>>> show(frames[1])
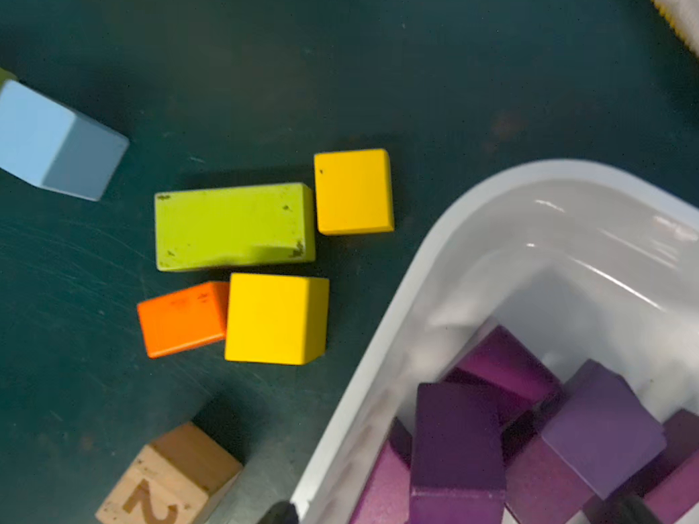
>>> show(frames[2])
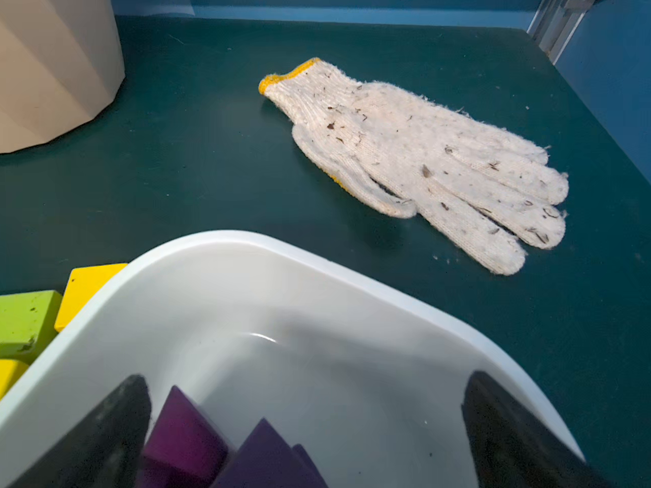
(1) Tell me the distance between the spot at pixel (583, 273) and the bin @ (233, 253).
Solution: Roughly 0.209 m
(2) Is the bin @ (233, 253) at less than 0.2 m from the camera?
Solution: Yes
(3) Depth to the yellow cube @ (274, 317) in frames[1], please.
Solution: Roughly 0.175 m
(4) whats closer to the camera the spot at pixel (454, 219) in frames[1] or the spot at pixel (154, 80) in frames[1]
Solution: The spot at pixel (454, 219) in frames[1]
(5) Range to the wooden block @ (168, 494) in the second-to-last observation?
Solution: Roughly 0.178 m
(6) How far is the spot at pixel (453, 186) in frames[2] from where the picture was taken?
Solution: Roughly 0.241 m
